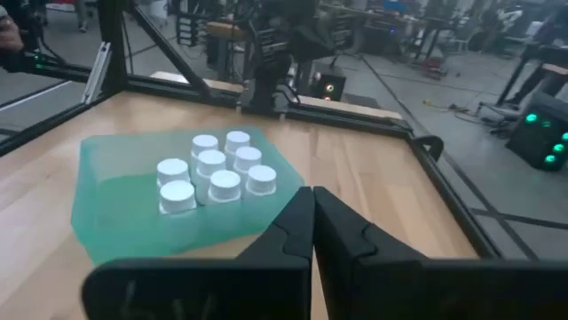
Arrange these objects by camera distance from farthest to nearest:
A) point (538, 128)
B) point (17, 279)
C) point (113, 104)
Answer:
point (538, 128), point (113, 104), point (17, 279)

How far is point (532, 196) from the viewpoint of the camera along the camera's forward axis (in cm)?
241.1

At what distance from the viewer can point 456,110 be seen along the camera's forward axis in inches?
159.82

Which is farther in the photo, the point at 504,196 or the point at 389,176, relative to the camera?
the point at 504,196

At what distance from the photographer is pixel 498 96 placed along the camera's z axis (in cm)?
398.6

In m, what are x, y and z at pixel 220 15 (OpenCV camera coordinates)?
(-0.432, -1.002, 1.997)

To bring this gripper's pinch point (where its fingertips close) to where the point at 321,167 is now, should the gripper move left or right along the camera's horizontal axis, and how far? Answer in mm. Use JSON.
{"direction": "right", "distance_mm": 63}

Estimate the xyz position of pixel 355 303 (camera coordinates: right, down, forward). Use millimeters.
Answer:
(16, 31, 63)

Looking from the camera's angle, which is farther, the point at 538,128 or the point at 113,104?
the point at 538,128

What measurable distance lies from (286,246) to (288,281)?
31 mm

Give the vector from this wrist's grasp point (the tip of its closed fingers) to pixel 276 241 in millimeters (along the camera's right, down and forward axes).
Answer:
(-12, 1, -41)

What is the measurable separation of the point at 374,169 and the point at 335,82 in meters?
2.235

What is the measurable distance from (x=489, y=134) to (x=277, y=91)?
12.611 feet

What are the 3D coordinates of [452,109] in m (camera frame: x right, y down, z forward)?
(2.415, -0.725, 4.114)

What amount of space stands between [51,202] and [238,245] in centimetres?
24.8

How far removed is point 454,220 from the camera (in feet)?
1.551

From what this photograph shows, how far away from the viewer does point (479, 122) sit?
383.8cm

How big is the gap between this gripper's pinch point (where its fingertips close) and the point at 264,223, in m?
0.275

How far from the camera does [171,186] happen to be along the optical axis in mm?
325

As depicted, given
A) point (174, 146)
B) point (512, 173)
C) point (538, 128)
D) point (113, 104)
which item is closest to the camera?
point (174, 146)

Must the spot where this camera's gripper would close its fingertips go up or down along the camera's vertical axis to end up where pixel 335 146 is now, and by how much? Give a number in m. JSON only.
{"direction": "up", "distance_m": 0.050}

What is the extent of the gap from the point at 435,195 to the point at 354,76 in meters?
4.148

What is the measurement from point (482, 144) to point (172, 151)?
368.4cm

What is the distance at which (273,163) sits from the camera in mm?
429

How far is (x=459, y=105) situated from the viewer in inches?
166.45

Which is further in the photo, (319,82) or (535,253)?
(319,82)

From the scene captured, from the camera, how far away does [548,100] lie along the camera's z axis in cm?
295.5
